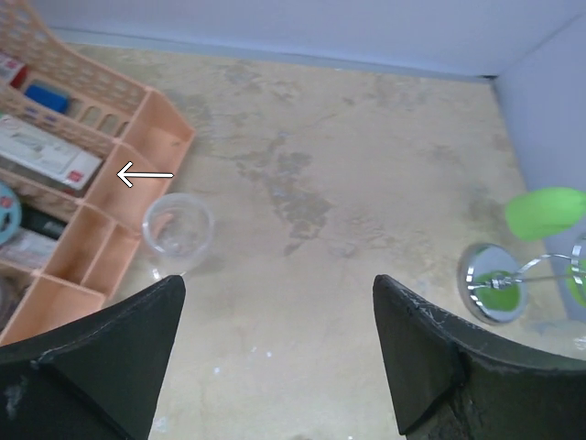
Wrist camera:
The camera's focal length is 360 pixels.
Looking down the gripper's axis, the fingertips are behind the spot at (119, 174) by 26.5 centimeters.
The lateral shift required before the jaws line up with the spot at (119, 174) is 21.4 centimeters to the left.
